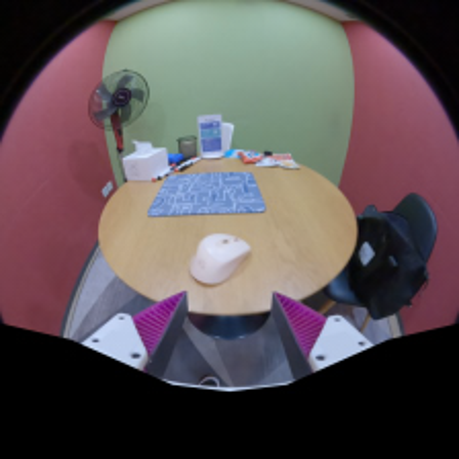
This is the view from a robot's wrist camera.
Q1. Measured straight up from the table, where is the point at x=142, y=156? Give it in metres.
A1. 0.093

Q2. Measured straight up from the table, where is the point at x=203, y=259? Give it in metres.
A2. 0.034

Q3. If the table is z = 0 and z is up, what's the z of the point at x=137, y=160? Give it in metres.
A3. 0.082

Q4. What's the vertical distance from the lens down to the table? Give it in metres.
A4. 0.248

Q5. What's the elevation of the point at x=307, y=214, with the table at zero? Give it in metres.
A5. 0.000

